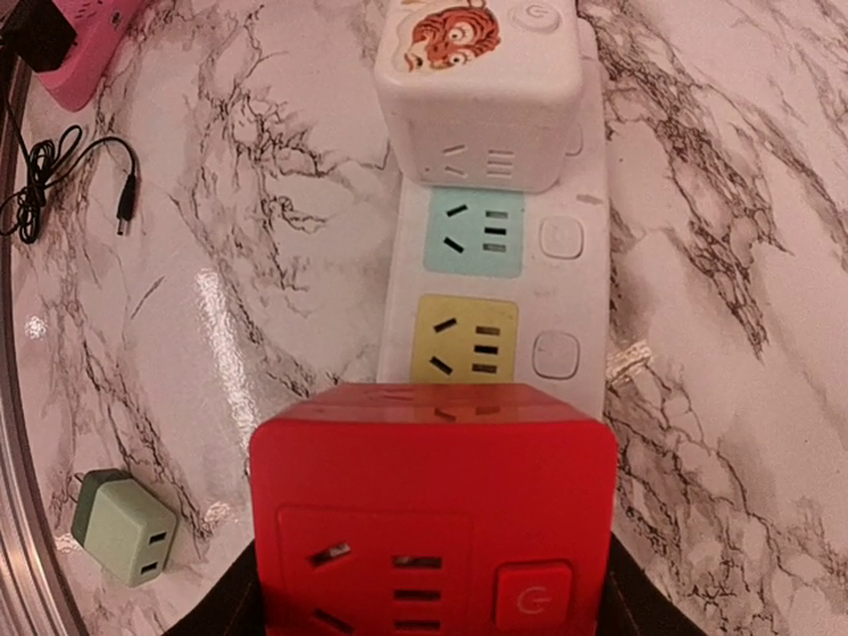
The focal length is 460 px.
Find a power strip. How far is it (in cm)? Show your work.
Location: (498, 285)
Opposite edges: (402, 194), (608, 221)
Span in pixels = sqrt((608 - 402)^2 + (221 - 194)^2) = 208 px
True span ≈ 7.6 cm
Depth = focal length * true span / span in pixels = 460 * 7.6 / 208 = 16.8 cm
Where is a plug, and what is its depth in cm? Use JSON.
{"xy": [122, 524], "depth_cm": 15.7}
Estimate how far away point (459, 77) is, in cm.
10.4
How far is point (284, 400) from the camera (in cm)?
18.6
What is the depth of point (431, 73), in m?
0.106
